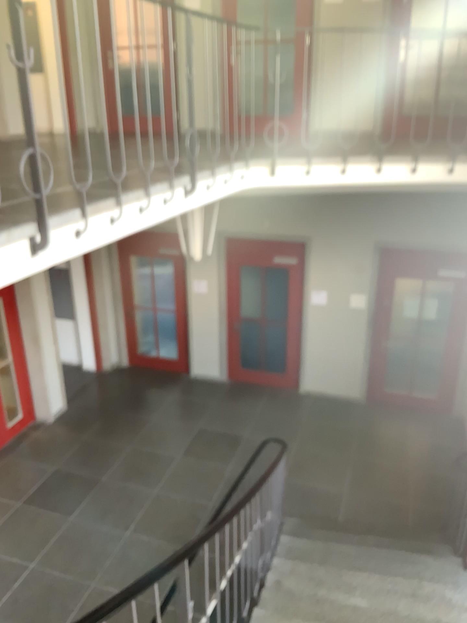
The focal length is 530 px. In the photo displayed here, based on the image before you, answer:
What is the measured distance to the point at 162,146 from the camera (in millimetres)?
3039

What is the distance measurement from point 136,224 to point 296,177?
1.81m

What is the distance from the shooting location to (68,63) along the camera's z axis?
2078mm

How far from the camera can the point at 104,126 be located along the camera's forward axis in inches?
93.6

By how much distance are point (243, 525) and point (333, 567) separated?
5.14 feet

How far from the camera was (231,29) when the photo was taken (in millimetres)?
3471

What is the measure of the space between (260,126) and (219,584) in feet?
10.1

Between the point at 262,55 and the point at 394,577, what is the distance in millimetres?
4030

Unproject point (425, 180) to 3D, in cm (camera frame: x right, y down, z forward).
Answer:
(158, -107, 436)

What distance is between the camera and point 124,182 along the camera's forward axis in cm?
290

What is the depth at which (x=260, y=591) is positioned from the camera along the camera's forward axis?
3596 mm

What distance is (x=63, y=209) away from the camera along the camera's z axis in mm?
2357

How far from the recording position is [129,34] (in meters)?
2.46

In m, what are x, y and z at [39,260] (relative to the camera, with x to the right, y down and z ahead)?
(-0.80, -0.20, 2.16)

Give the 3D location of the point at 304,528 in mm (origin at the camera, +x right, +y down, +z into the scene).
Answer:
(653, 2049, 4965)

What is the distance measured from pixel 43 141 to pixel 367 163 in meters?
2.93

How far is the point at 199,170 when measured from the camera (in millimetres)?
3688
